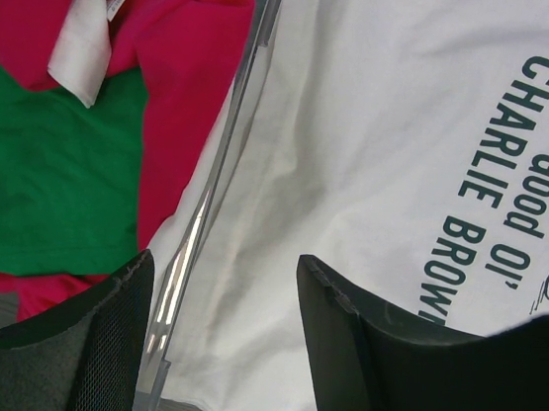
hand lateral shift for the dark green cloth @ (31, 173): 141 mm to the left
range to the dark green cloth @ (31, 173): 272 mm
fingertip plane to the white cloth @ (393, 69): 173 mm
